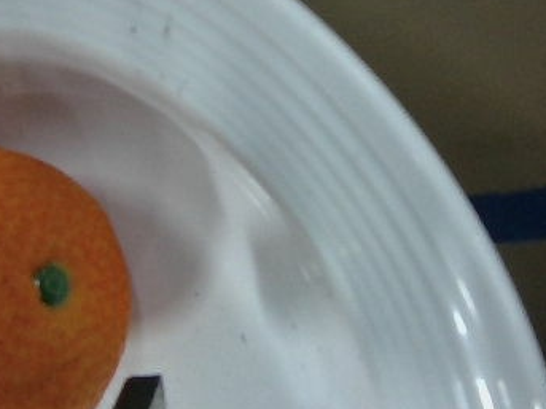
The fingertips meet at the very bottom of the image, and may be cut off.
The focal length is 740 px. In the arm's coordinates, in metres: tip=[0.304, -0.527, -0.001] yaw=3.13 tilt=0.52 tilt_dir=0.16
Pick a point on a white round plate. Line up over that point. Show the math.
White round plate: at (269, 115)
Spot straight below the gripper: (342, 401)
Offset right in the picture ≈ 0.002 m
Offset up in the picture ≈ 0.068 m
Picture right, in the arm's axes = (cos(yaw), sin(yaw)) = (cos(3.13), sin(3.13)) = (-1.000, 0.012)
Picture up, in the arm's axes = (-sin(yaw), cos(yaw)) = (-0.012, -1.000)
Move = offset right × picture right + offset up × picture up = 0.002 × (-1.000, 0.012) + 0.068 × (-0.012, -1.000) = (-0.003, -0.068) m
New position = tip + move = (0.304, -0.527) + (-0.003, -0.068) = (0.301, -0.595) m
Distance to move = √((-0.003)² + (-0.068)²) = 0.068 m
Lined up before moving (within 0.02 m)? 0.068 ≥ 0.02, so no
